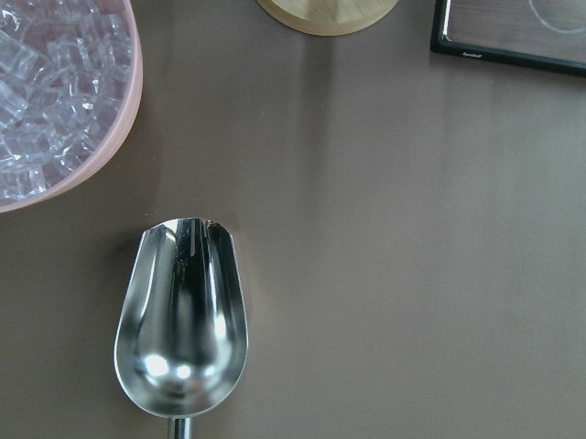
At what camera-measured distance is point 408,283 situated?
1.172ft

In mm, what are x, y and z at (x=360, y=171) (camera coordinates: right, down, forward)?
(56, -39, 356)

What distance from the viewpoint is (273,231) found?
352 mm

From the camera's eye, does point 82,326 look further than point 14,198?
Yes

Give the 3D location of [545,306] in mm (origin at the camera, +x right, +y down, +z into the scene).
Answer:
(216, 76, 363)

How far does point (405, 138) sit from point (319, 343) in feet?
0.614

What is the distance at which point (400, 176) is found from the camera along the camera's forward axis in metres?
0.358

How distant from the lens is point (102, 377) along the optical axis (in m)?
0.342

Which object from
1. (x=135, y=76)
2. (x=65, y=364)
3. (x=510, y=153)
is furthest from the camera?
(x=510, y=153)

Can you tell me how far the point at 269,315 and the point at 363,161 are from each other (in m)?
0.151

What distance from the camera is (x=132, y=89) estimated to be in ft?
0.867

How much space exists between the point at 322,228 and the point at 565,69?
0.810 feet

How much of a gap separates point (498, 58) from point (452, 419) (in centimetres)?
30.8

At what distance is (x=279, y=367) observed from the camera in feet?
1.150

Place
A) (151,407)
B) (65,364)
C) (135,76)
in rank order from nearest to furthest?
(135,76)
(151,407)
(65,364)

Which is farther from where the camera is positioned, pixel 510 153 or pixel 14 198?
pixel 510 153

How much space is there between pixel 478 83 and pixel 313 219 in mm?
184

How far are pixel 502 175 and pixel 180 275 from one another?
0.918 ft

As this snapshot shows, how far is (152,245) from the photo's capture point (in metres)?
0.326

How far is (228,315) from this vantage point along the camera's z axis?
1.064 ft

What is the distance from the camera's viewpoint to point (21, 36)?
0.980ft

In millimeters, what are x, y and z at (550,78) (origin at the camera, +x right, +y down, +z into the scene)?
(222, -121, 365)
